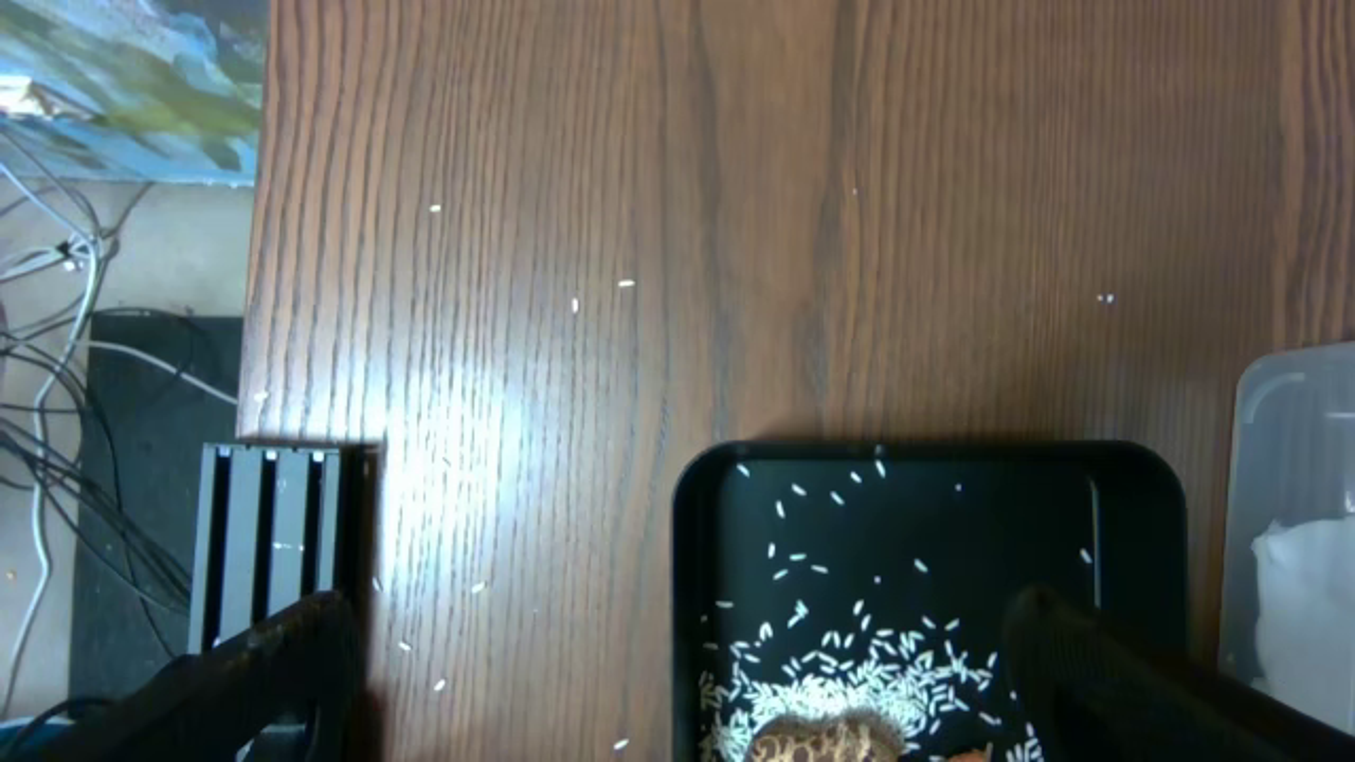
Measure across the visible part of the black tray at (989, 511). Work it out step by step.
True size ≈ 18.9 cm
Edges: (674, 601), (1185, 596)
Size in pixels = √((1185 − 674)² + (601 − 596)²) = 511 px
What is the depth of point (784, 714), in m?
0.285
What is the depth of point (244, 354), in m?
0.302
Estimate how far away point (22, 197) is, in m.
1.162
